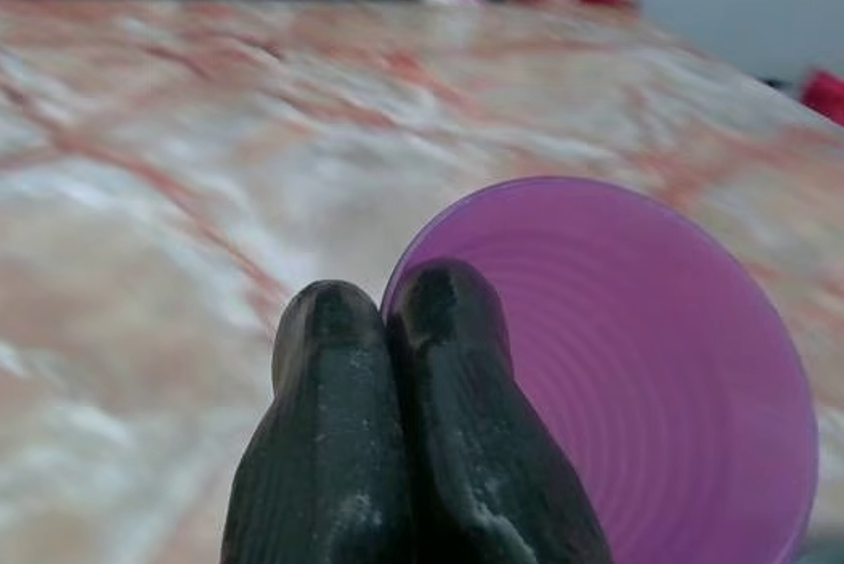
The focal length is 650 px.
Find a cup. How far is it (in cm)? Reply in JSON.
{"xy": [650, 407], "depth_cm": 13.2}
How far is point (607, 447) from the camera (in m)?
0.13
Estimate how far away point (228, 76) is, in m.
0.55
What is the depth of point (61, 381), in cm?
27.5
